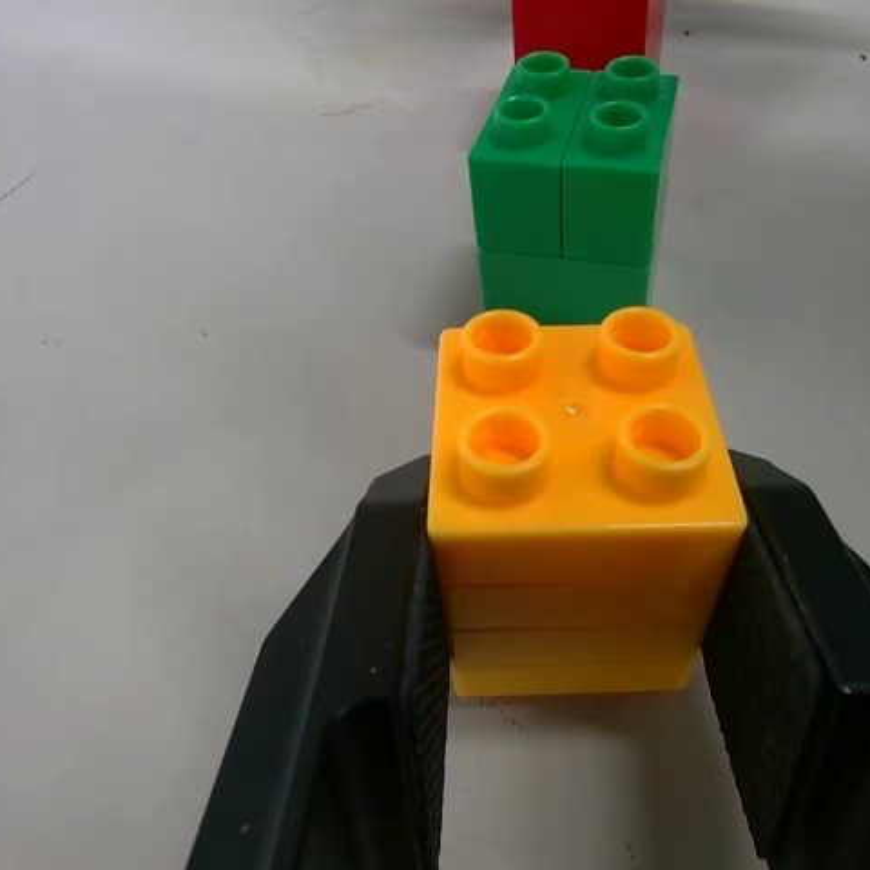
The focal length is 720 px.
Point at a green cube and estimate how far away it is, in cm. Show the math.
Position in the image: (519, 153)
Edges: (476, 143), (562, 158)
Span in pixels = sqrt((562 - 476)**2 + (158 - 143)**2) = 87 px
True span ~ 1.5 cm
Depth = focal length * true span / span in pixels = 720 * 1.5 / 87 = 12.4 cm
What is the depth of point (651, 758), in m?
0.086
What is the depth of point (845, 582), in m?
0.065
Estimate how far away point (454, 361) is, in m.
0.091
